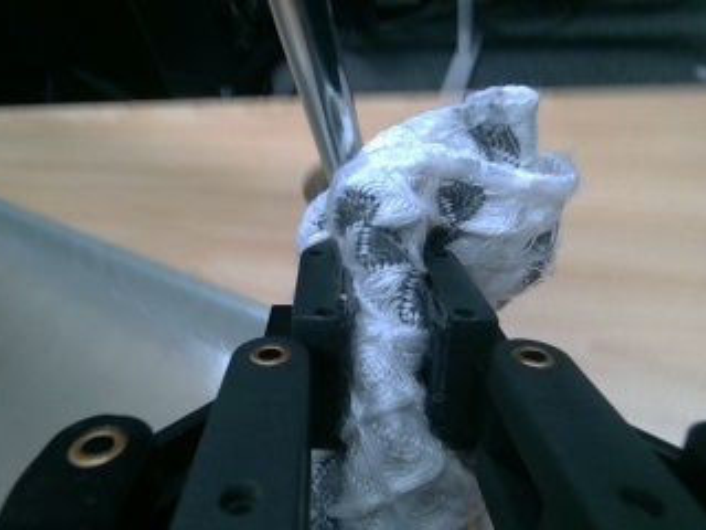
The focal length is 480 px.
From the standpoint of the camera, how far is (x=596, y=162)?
9.99 inches

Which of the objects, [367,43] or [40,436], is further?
[367,43]

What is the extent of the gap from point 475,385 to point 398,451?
0.057 ft

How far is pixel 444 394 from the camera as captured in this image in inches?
3.13

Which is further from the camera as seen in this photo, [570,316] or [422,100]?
[422,100]

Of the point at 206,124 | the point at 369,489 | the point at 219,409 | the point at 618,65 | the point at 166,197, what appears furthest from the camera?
the point at 618,65

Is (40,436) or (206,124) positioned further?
(206,124)

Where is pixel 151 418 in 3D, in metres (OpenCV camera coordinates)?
(-0.089, 0.067, 0.206)

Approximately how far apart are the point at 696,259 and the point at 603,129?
95 millimetres

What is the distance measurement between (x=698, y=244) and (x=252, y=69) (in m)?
1.565

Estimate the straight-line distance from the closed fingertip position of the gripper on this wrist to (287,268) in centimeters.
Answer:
14.0

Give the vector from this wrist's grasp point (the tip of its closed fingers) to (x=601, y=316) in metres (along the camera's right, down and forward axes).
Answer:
(0.097, 0.015, 0.087)

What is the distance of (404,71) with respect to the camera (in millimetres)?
1561

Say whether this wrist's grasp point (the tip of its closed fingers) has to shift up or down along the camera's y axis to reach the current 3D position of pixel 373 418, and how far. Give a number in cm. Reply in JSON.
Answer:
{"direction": "down", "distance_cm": 2.0}

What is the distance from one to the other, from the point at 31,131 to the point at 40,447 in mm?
303

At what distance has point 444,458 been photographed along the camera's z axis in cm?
8.3

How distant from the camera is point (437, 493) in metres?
0.084

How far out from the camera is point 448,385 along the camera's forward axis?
0.079 meters

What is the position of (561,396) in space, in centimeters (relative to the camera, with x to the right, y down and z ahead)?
(2.8, 1.8, 6.5)

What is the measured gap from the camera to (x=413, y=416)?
0.083m

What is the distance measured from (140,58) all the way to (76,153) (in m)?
1.145

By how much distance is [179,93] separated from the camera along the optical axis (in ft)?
4.614

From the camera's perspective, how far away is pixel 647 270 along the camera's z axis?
0.685ft

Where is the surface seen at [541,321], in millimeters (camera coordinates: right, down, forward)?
(79, 23, 203)

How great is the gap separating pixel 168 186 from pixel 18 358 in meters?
0.133

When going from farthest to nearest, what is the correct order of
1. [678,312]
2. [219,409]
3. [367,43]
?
[367,43]
[678,312]
[219,409]

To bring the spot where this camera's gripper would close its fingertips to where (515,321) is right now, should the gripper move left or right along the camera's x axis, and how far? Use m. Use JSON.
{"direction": "right", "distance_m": 0.064}
